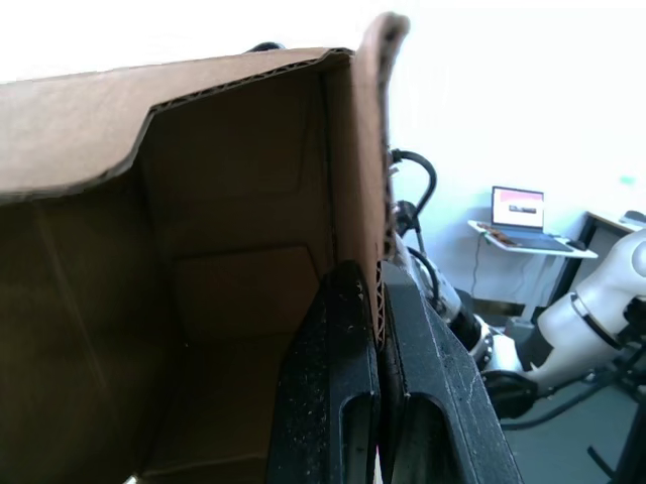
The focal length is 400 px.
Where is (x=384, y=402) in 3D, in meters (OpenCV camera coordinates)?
(0.010, 0.027, 0.065)

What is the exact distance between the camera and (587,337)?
1.064ft

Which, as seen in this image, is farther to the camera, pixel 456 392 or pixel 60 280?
pixel 60 280

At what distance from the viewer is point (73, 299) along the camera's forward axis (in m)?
0.11

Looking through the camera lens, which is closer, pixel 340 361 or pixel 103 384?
pixel 340 361

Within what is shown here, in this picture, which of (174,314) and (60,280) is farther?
(174,314)

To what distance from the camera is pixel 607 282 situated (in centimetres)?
31.6

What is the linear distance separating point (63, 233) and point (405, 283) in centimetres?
8.9

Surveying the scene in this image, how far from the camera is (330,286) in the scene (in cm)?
7.9

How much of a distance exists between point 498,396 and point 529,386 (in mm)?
29

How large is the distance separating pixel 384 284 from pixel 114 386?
3.63 inches

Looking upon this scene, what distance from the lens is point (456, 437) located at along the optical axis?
0.183 feet

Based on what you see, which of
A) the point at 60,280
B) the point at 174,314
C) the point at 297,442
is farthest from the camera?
the point at 174,314

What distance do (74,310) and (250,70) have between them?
3.35 inches

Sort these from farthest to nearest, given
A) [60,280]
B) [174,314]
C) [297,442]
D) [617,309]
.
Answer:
[617,309], [174,314], [60,280], [297,442]

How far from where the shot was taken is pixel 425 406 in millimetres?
59

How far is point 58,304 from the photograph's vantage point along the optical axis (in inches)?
4.04

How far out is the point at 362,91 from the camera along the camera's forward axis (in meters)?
0.07

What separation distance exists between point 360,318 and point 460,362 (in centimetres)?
1.8

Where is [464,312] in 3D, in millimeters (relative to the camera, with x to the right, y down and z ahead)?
(124, 62, 348)

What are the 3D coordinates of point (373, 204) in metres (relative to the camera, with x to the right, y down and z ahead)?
(0.009, -0.007, 0.070)

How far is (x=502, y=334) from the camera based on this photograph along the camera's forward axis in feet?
1.27
